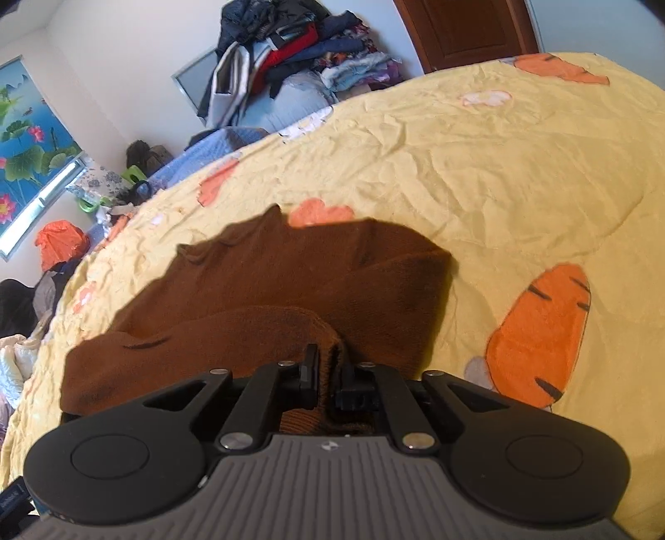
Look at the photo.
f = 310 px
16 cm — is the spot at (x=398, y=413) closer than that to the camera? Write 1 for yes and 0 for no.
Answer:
1
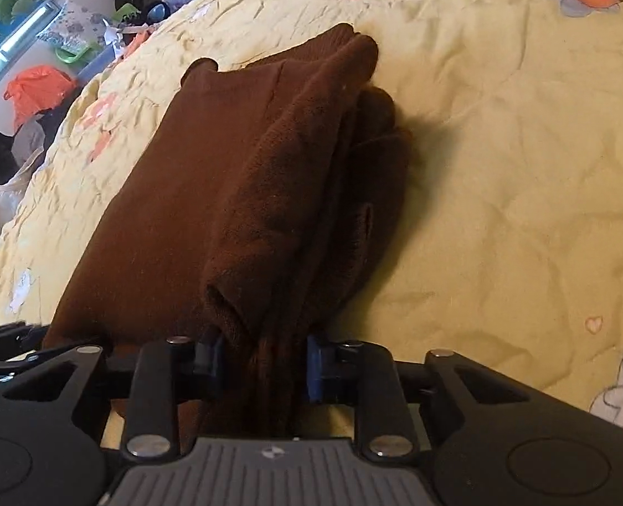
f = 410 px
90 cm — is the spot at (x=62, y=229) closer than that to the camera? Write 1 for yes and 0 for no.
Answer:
1
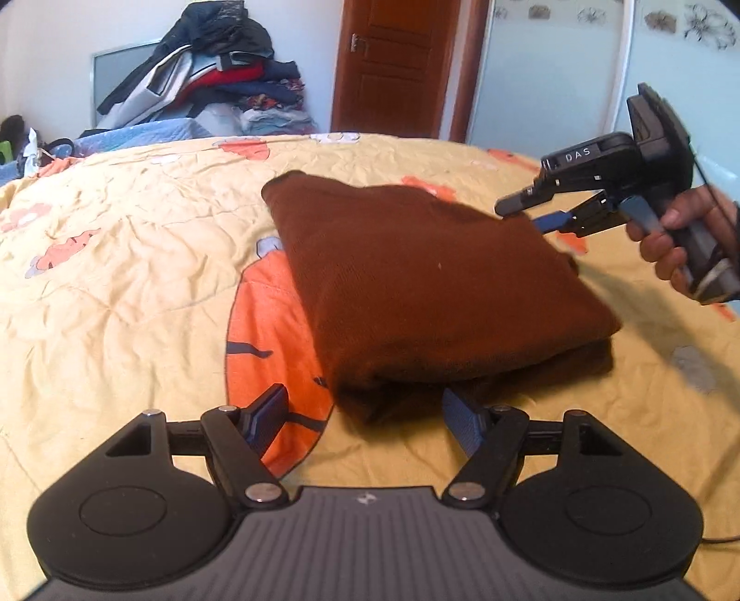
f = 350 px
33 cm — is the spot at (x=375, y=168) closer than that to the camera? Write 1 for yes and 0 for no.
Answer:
0
